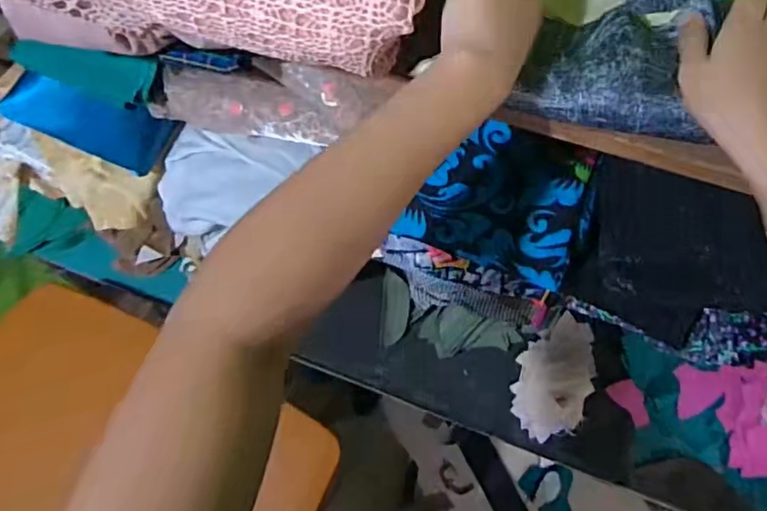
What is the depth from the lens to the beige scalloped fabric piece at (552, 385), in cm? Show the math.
Edges: (567, 311), (543, 442)
True size parallel to the image plane ≈ 17.9 cm
Size in pixels = √((567 - 543)² + (442 - 311)²) = 133 px
Focal length ≈ 570 px
Distance = focal length · true size / size in pixels = 570 · 17.9 / 133 = 76.7 cm
